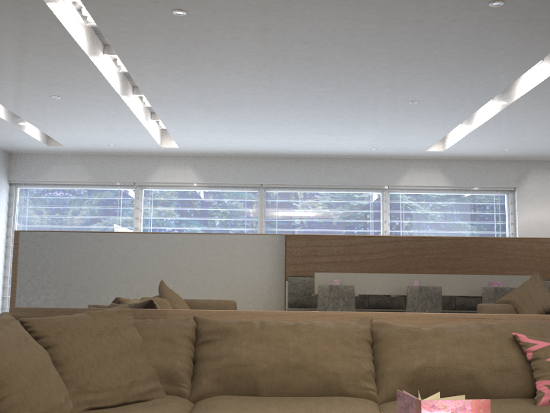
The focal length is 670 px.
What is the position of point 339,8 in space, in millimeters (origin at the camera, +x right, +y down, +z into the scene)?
(401, -1242, 4193)

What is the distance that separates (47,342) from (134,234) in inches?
30.3

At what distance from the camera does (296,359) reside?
2467 mm

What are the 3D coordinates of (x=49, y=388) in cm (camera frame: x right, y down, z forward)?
(-60, 49, 181)

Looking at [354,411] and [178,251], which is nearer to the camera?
[354,411]

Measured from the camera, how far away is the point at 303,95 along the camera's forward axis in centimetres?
624

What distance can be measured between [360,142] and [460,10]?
4.18 metres

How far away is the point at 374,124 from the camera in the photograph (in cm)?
736

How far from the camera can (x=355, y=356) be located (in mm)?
2508

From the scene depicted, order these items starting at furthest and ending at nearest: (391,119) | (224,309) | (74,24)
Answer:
(391,119) → (74,24) → (224,309)

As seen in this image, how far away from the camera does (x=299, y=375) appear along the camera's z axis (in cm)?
245

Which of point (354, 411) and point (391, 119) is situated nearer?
point (354, 411)

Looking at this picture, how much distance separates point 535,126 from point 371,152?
226 cm

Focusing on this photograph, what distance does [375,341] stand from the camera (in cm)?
259

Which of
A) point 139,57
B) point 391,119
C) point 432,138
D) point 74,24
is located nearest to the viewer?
point 74,24

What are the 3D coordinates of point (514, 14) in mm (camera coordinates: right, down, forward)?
(1519, -1220, 4264)

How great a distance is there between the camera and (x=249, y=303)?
2.84m

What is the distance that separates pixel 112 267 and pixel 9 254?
717 centimetres

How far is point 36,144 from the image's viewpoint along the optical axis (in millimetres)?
8746

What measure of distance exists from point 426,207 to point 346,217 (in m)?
1.15

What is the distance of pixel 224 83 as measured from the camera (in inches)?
231

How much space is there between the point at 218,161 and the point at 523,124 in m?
4.09

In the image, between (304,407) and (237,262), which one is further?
(237,262)
